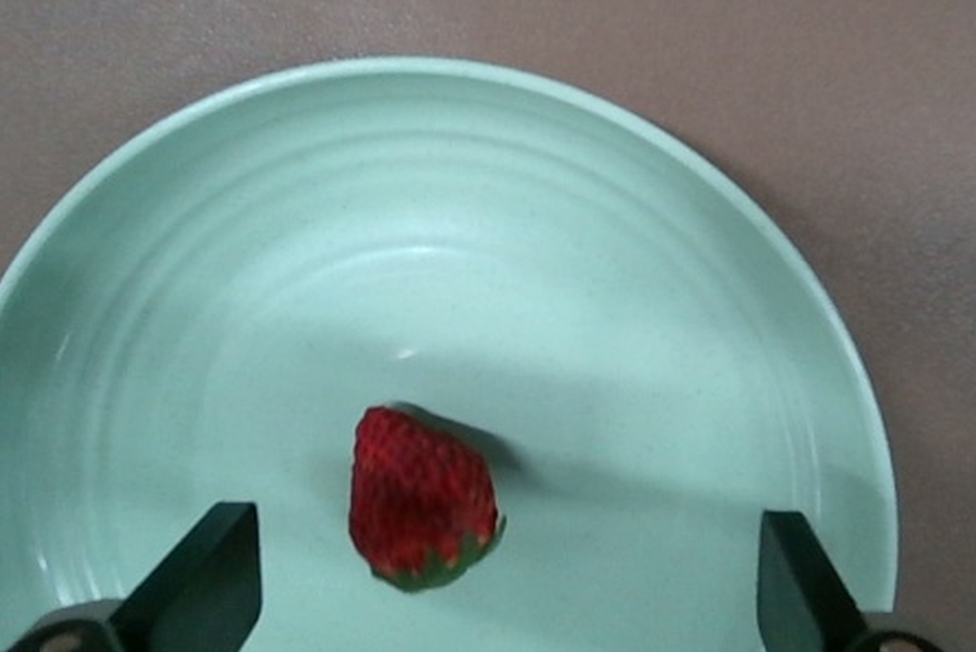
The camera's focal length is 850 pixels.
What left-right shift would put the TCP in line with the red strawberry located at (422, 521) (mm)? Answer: left by 18 mm
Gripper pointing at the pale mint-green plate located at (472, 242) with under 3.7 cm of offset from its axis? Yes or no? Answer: no
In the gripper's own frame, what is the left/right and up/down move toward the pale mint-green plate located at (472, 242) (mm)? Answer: left by 10 mm, up by 58 mm
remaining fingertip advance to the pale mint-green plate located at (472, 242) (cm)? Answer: 2.9 cm
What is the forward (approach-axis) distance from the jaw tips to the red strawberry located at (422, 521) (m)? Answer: 0.008 m
